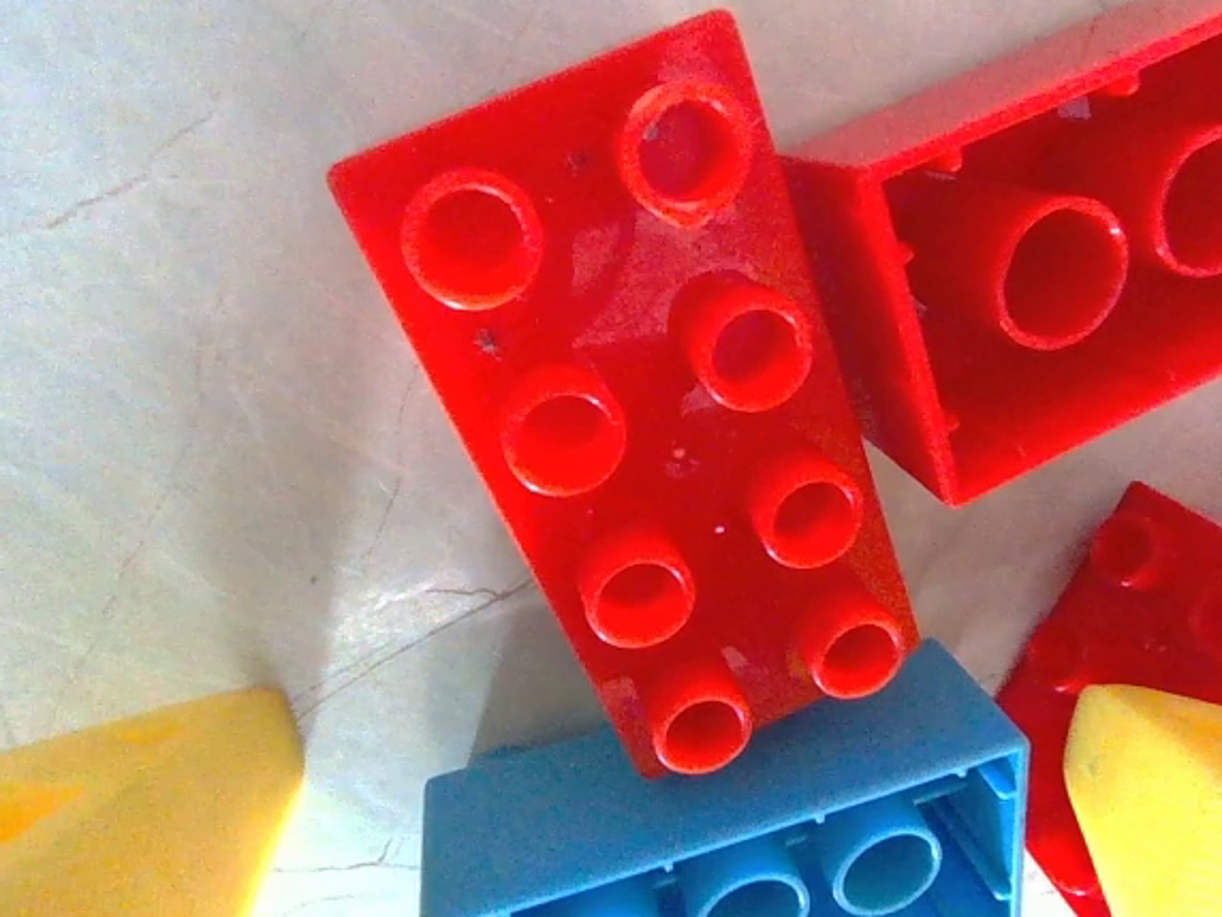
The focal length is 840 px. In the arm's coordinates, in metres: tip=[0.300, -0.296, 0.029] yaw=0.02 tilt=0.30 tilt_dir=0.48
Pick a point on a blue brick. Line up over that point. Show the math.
Blue brick: at (727, 819)
Going straight down, the gripper lands at: (678, 732)
Error right in the image ≈ 0.002 m
Error up in the image ≈ -0.002 m
Image right, in the arm's axes = (cos(yaw), sin(yaw)) = (cos(0.02), sin(0.02)) = (1.000, 0.020)
Image up, in the arm's axes = (-sin(yaw), cos(yaw)) = (-0.020, 1.000)
Move = error right × image right + error up × image up = 0.002 × (1.000, 0.020) + (-0.002) × (-0.020, 1.000) = (0.002, -0.002) m
Goal = tip + move = (0.300, -0.296) + (0.002, -0.002) = (0.302, -0.298) m
Distance to move = √(0.002² + (-0.002)²) = 0.003 m
Lined up before moving (within 0.02 m)? 0.003 < 0.02, so yes
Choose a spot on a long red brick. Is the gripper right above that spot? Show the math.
Long red brick: at (641, 413)
Going straight down, the gripper lands at: (678, 732)
Error right in the image ≈ -0.006 m
Error up in the image ≈ 0.042 m
Image right, in the arm's axes = (cos(yaw), sin(yaw)) = (cos(0.02), sin(0.02)) = (1.000, 0.020)
Image up, in the arm's axes = (-sin(yaw), cos(yaw)) = (-0.020, 1.000)
Move = error right × image right + error up × image up = -0.006 × (1.000, 0.020) + 0.042 × (-0.020, 1.000) = (-0.007, 0.042) m
Goal = tip + move = (0.300, -0.296) + (-0.007, 0.042) = (0.293, -0.254) m
Distance to move = √((-0.007)² + 0.042²) = 0.043 m
Lined up (within 0.02 m)? 0.043 ≥ 0.02, so no
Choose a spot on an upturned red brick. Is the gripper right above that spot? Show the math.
Upturned red brick: at (1111, 266)
Going straight down, the gripper lands at: (678, 732)
Error right in the image ≈ 0.035 m
Error up in the image ≈ 0.052 m
Image right, in the arm's axes = (cos(yaw), sin(yaw)) = (cos(0.02), sin(0.02)) = (1.000, 0.020)
Image up, in the arm's axes = (-sin(yaw), cos(yaw)) = (-0.020, 1.000)
Move = error right × image right + error up × image up = 0.035 × (1.000, 0.020) + 0.052 × (-0.020, 1.000) = (0.034, 0.053) m
Goal = tip + move = (0.300, -0.296) + (0.034, 0.053) = (0.334, -0.243) m
Distance to move = √(0.034² + 0.053²) = 0.063 m
Lined up (within 0.02 m)? 0.063 ≥ 0.02, so no
